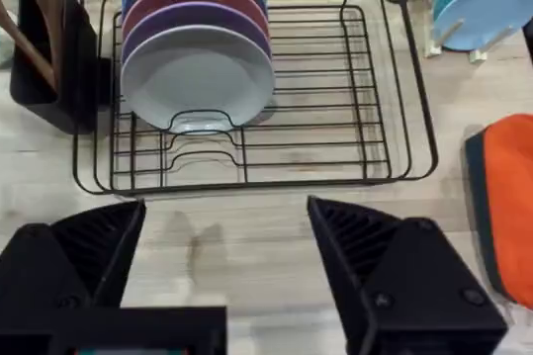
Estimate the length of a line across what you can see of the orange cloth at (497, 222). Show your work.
Actual size ~ 21.4 cm
Edge pixels: (497, 121), (497, 292)
Size in pixels = 292 - 121 = 171 px
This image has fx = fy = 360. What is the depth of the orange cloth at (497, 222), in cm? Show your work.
Distance = focal length * actual size / size in pixels = 360 * 21.4 / 171 = 45.1 cm
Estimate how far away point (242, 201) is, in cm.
47.4
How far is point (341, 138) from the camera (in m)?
0.496
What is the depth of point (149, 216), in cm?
46.6
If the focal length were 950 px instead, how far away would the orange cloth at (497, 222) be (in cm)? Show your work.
Distance = focal length * actual size / size in pixels = 950 * 21.4 / 171 = 118.9 cm
